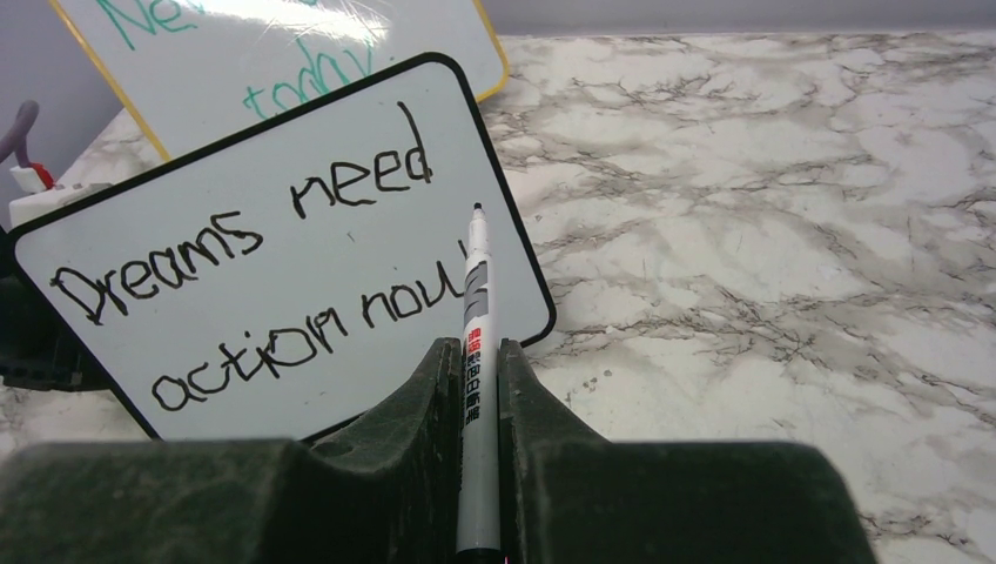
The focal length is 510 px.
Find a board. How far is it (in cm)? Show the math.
Pixel: (247, 276)
Opposite edges: (97, 360), (507, 185)
Apparent span = √((507 - 97)² + (360 - 185)²) = 446 px
Actual span ≈ 29.2 cm
Depth = focal length × actual span / apparent span = 510 × 29.2 / 446 = 33.4 cm
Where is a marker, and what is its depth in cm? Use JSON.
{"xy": [478, 523], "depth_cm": 9.5}
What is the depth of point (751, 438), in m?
0.346
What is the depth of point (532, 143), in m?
0.533
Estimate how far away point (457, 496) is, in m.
0.107
